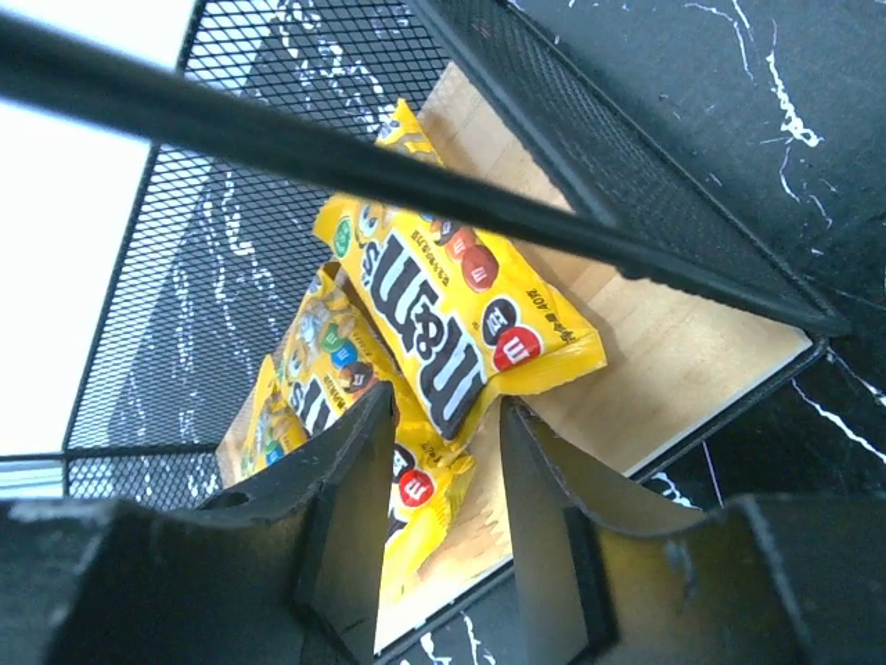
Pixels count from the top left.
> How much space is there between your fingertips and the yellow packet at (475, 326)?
2.5 cm
